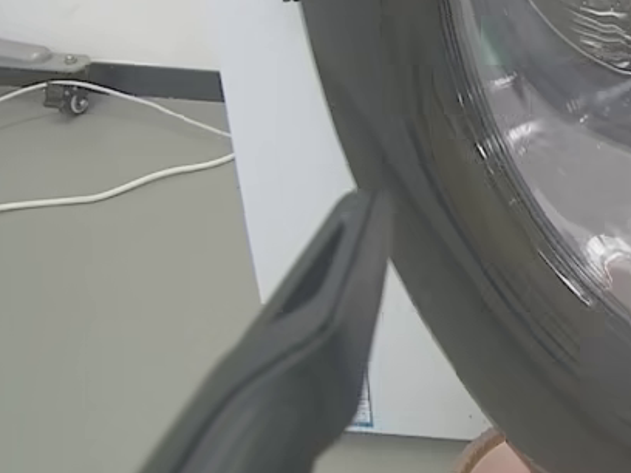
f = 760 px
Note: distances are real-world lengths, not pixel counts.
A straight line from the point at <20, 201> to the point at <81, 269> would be 18 cm long.
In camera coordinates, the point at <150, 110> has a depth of 123 cm.
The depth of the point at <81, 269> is 96 cm.
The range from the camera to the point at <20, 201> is 108 cm.
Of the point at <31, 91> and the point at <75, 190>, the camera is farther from the point at <31, 91>.
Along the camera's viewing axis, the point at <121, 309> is 89 cm out.
